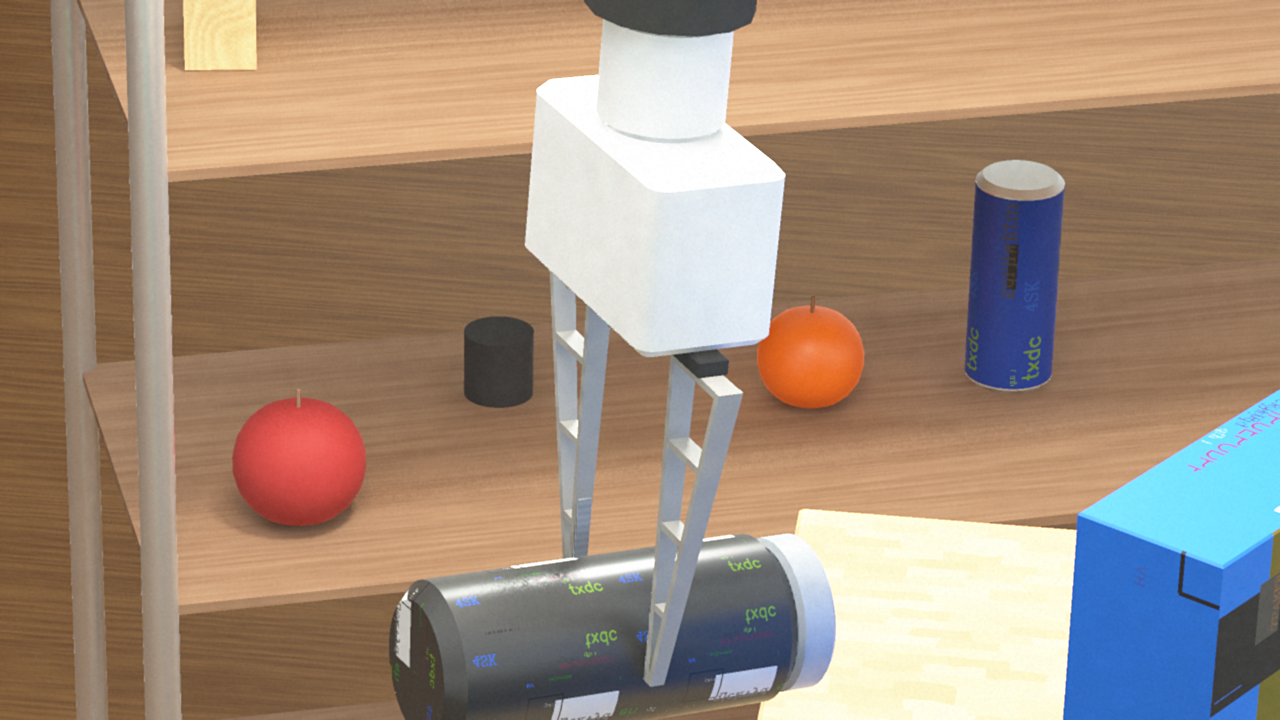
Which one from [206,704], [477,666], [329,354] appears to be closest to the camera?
[477,666]

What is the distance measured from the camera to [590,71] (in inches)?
97.06

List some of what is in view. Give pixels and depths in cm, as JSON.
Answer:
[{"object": "jar", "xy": [599, 635], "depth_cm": 152.8}]

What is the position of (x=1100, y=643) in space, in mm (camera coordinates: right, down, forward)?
(144, 88, 1394)

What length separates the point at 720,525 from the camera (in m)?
2.54

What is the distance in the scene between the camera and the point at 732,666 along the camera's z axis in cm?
155.2

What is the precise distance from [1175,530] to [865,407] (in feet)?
4.28

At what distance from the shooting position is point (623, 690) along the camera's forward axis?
5.037ft

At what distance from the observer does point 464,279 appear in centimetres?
407.5

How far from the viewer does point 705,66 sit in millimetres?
1456

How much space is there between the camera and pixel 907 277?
410.1cm

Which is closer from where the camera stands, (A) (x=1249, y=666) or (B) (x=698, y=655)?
(A) (x=1249, y=666)

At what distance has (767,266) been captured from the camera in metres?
1.47

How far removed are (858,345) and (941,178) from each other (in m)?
1.67

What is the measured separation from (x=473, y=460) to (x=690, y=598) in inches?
41.91

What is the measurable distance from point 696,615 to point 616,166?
0.18 meters

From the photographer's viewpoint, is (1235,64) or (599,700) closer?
(599,700)

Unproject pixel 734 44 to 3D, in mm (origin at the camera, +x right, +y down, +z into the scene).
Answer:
(53, -177, 2506)
